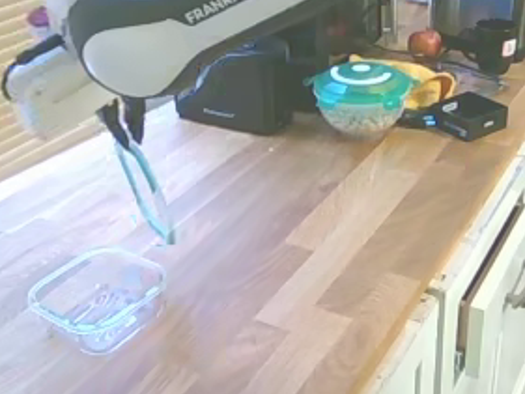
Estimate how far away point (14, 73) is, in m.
0.64
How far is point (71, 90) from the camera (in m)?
0.69
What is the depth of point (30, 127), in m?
0.68
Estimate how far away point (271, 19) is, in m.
0.47
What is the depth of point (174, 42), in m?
0.50
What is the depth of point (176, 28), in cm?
49.1
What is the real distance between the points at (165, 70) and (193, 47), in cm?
2.9
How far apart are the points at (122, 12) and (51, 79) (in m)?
0.19
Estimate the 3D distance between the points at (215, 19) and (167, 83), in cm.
7.1
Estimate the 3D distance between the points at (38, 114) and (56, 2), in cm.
11.2
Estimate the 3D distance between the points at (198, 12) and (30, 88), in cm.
24.3
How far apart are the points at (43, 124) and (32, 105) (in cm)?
2.9
